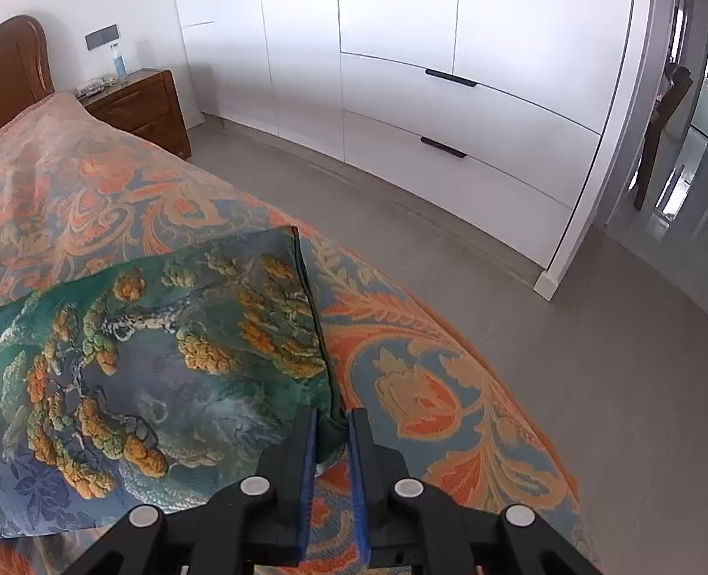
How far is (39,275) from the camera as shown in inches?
8.96

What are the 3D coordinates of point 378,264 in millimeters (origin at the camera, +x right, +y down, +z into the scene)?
(73, -67, 1075)

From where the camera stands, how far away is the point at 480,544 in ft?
0.19

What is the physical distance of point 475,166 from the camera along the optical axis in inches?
38.74

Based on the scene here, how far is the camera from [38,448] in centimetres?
10.3

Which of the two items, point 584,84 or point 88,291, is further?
point 584,84

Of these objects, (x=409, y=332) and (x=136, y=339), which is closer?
(x=136, y=339)

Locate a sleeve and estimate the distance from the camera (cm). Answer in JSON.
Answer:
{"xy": [196, 349], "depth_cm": 14.0}

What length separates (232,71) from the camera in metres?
1.51

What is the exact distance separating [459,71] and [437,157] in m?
0.30

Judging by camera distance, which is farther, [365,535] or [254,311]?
[254,311]

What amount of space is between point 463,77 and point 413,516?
3.397ft

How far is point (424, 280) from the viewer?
103.2cm

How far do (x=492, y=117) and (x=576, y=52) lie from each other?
316 millimetres

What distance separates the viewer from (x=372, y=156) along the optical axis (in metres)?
1.26

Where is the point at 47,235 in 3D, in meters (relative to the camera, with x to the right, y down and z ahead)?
(-0.304, -0.061, 0.266)

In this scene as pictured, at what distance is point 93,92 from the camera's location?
124.0cm

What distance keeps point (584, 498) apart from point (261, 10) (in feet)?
6.30
